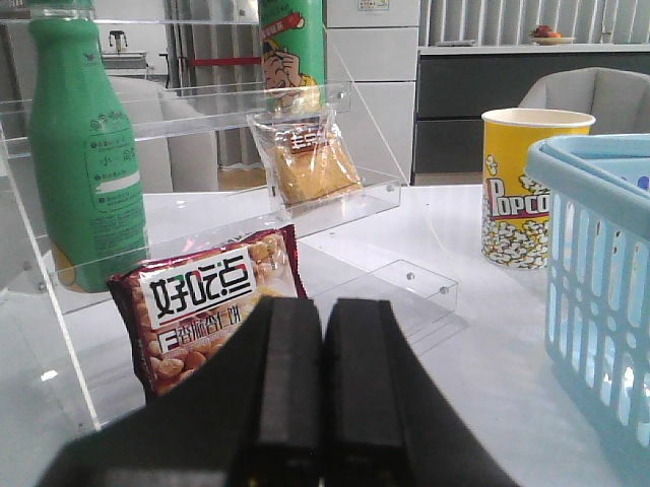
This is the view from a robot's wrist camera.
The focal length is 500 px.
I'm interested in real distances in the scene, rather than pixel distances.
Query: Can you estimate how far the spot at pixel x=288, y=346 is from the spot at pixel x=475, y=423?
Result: 0.32 metres.
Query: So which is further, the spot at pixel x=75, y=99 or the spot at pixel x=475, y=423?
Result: The spot at pixel x=475, y=423.
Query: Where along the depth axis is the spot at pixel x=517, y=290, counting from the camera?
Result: 0.56 metres.
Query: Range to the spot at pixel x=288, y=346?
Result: 0.10 metres.
